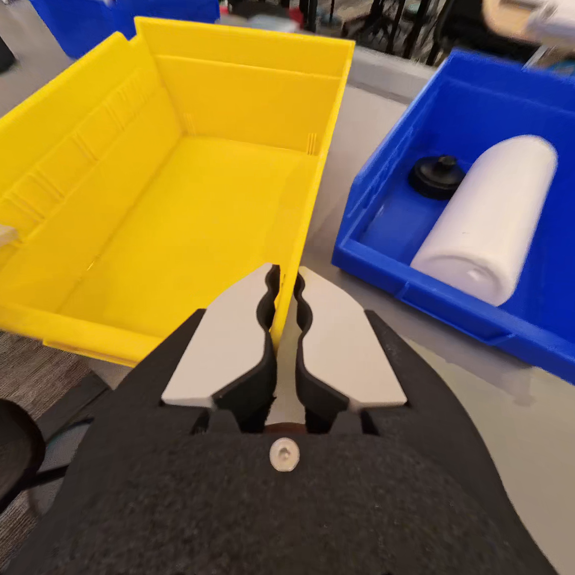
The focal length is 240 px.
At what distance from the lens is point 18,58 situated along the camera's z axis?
491 mm

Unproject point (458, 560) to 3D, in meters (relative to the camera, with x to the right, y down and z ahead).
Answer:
(0.027, 0.042, 0.038)

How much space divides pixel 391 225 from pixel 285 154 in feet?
0.50

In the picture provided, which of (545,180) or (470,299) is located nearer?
(470,299)

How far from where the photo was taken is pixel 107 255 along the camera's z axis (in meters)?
0.23

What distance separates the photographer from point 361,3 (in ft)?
9.67

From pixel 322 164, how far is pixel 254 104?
7.12 inches

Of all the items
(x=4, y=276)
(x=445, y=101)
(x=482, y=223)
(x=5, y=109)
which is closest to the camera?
(x=4, y=276)

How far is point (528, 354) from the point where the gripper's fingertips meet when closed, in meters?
0.19

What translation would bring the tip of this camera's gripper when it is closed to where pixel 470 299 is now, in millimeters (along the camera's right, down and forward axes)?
(136, 19, 37)

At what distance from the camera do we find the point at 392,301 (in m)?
0.23

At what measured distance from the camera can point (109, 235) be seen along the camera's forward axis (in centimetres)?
23.7

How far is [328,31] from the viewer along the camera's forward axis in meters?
2.52

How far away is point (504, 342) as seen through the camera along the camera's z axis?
0.593ft

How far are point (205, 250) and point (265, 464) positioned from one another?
8.38 inches

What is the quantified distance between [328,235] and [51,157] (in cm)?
24.7

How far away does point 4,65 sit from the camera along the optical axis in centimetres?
46.1

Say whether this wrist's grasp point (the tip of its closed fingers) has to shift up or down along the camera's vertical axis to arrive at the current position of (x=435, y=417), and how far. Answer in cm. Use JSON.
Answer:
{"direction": "down", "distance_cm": 4.2}

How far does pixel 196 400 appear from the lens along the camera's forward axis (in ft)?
0.21

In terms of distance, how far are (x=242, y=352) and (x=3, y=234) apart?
0.19 meters

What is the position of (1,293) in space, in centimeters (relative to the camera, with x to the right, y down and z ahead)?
(-19.4, 0.4, 16.3)

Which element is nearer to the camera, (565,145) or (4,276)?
(4,276)

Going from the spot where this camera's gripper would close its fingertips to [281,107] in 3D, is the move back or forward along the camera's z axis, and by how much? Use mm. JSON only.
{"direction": "forward", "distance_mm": 120}

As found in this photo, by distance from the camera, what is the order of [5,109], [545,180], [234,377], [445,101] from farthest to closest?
[5,109] > [445,101] > [545,180] > [234,377]

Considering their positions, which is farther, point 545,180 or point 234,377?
point 545,180

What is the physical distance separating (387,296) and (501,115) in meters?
0.28

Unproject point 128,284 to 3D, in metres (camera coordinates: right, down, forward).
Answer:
(-0.142, -0.003, 0.216)
